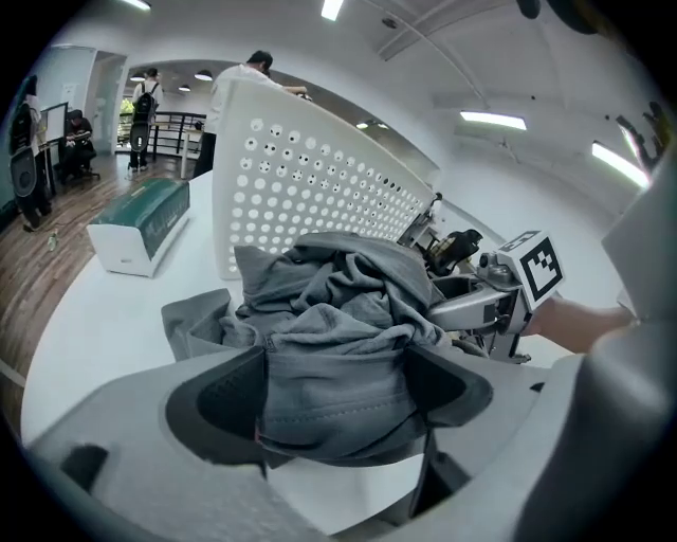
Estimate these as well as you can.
<question>Report the depth value at the basket wall.</question>
<answer>Roughly 0.15m from the viewpoint.</answer>
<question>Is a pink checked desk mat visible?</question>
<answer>No</answer>
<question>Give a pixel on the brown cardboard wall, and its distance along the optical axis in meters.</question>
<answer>This image doesn't seem to have a brown cardboard wall in it.</answer>
